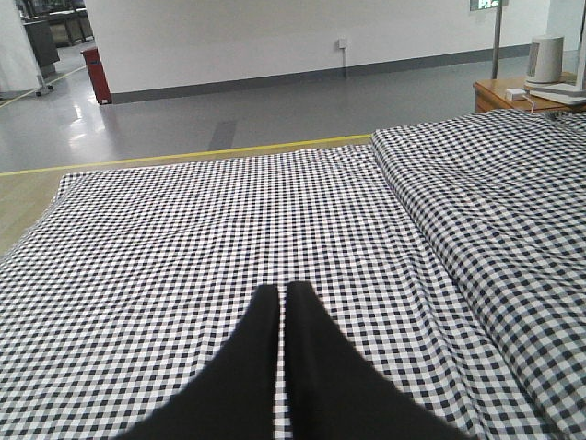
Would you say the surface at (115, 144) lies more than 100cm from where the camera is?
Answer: Yep.
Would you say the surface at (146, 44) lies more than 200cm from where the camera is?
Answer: Yep.
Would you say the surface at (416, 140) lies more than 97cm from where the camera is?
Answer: Yep.
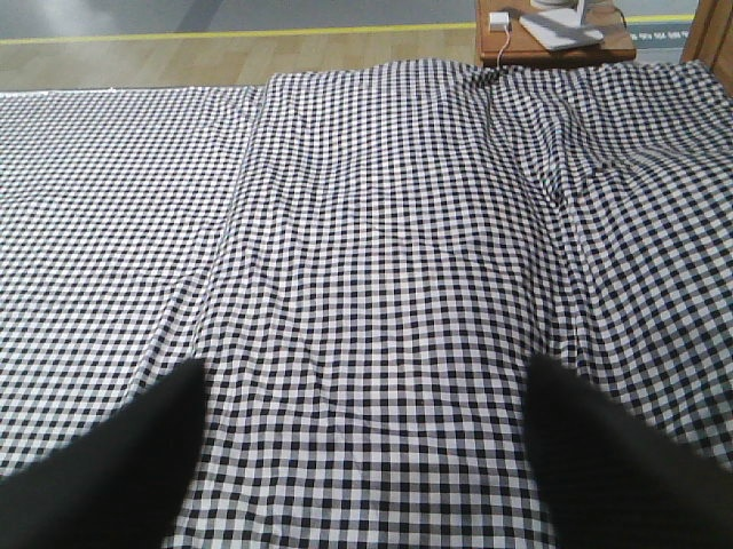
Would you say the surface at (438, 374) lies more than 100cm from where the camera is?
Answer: Nope.
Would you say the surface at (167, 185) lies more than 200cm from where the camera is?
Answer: Nope.
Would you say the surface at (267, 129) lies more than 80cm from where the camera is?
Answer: Yep.
